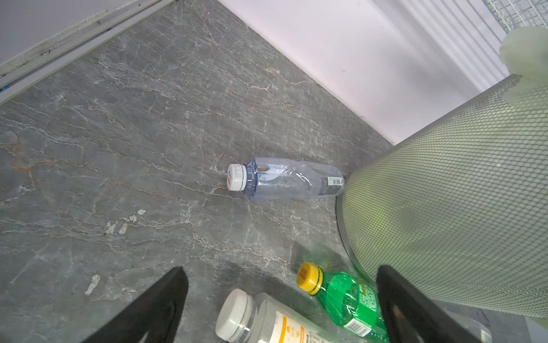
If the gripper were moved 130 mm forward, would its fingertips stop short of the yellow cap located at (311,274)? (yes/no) No.
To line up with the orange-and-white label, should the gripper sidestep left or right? Right.
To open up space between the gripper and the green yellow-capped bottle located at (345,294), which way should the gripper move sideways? Left.
